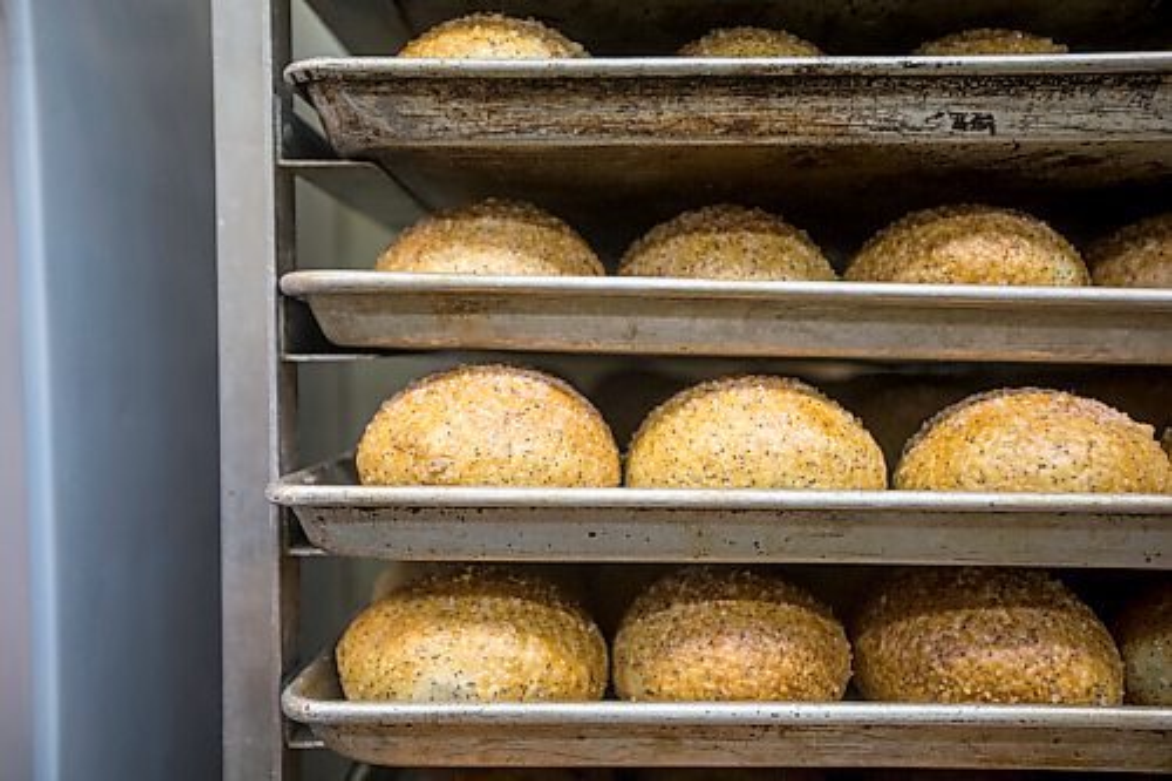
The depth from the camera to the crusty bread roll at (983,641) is 28.0 inches.
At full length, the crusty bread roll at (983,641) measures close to 4.4 inches.
